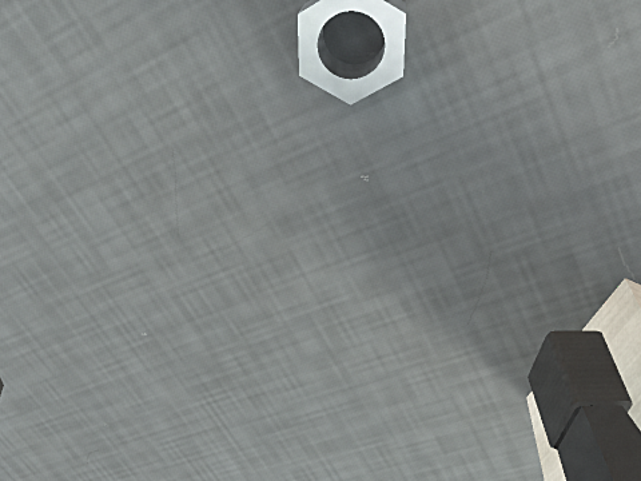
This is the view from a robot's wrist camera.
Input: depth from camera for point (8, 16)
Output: 140 mm.
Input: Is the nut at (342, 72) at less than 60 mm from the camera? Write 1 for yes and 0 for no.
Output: 0
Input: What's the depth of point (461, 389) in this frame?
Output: 175 mm.
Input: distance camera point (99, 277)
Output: 170 mm.
